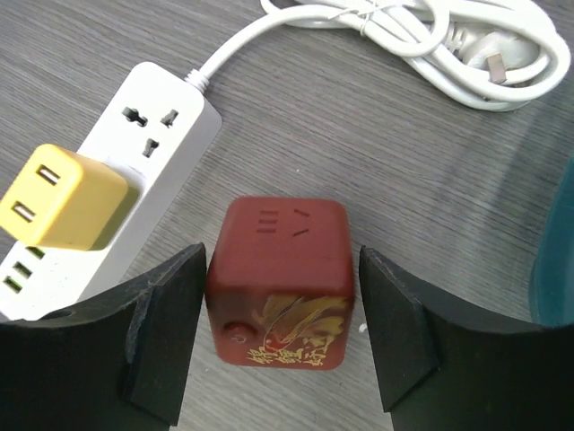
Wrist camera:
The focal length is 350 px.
In standard pixel coordinates, does the plug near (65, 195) have a smaller x-coordinate than the red cube near (280, 292)? Answer: Yes
Would the plug have to shift right in the image to move horizontally toward the red cube near (280, 292)? Answer: Yes
